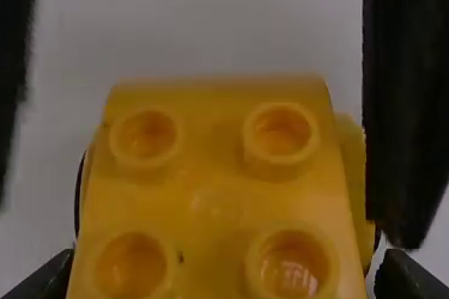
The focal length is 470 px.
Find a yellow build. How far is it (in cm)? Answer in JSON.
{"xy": [211, 212], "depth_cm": 5.9}
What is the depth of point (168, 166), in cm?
6.1
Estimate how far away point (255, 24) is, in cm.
15.8
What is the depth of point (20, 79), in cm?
8.4
